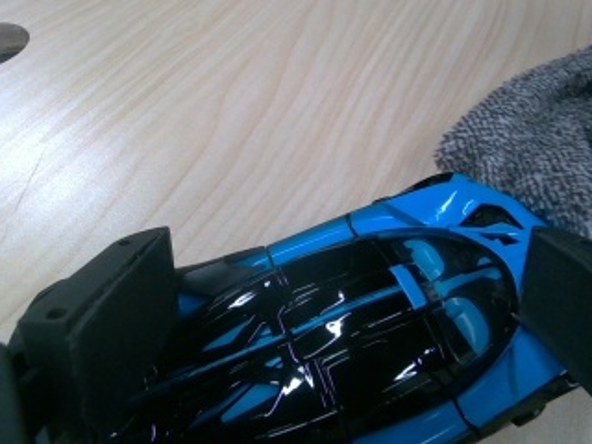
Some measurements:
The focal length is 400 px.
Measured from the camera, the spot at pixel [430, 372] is 86 millimeters away.
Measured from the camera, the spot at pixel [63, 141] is 179 millimeters away.
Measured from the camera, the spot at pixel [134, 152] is 173 millimeters away.
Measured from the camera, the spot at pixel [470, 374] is 88 millimeters away.
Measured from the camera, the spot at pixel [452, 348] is 89 millimeters away.
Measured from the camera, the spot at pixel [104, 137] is 179 millimeters away.
